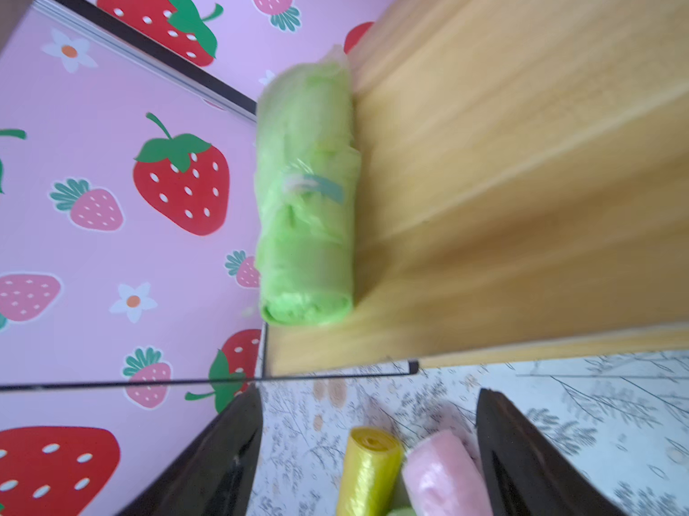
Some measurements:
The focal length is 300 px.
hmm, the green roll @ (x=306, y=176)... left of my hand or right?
left

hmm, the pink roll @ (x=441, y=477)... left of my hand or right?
right

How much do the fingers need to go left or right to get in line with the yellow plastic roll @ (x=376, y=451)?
0.009 metres right

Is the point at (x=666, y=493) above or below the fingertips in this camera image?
below

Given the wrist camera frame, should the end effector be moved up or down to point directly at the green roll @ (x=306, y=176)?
up

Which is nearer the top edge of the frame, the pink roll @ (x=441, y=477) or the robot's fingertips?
the robot's fingertips

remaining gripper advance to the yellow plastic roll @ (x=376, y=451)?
0.114 metres

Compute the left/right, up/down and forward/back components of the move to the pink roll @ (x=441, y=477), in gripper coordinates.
0.058 metres right / 0.168 metres down / 0.070 metres forward

